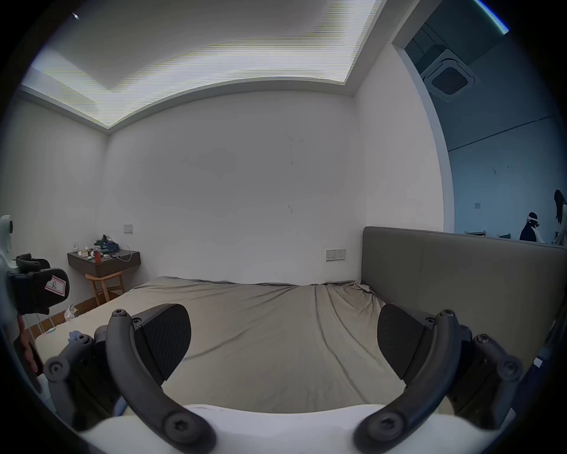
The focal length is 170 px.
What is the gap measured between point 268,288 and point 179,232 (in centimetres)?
96.6

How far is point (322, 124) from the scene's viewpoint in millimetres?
1346

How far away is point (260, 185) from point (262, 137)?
0.44 m

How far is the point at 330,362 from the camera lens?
1.687 feet

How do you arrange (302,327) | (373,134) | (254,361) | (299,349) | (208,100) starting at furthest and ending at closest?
(208,100) → (373,134) → (302,327) → (299,349) → (254,361)

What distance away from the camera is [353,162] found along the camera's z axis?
1.36 m

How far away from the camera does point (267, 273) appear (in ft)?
4.61

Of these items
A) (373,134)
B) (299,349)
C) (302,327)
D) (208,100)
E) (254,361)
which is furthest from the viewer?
(208,100)

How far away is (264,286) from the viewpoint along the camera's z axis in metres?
1.36

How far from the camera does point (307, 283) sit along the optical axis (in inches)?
55.68

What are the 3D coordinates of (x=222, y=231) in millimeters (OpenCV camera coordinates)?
(-524, 33, 1382)

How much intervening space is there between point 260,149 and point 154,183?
1.13 m

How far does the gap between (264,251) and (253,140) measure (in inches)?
38.37

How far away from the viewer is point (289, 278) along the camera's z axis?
4.627 ft

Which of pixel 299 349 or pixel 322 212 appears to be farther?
pixel 322 212

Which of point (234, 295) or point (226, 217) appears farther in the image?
point (226, 217)

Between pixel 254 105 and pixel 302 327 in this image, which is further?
pixel 254 105

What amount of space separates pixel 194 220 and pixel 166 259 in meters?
0.52

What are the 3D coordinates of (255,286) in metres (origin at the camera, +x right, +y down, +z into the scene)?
(-0.234, 0.498, 1.341)

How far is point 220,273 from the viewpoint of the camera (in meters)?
1.40

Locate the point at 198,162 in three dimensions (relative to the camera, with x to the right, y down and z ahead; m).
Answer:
(-0.784, -0.597, 1.347)

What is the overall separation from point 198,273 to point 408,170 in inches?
72.17

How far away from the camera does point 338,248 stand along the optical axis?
4.606 feet
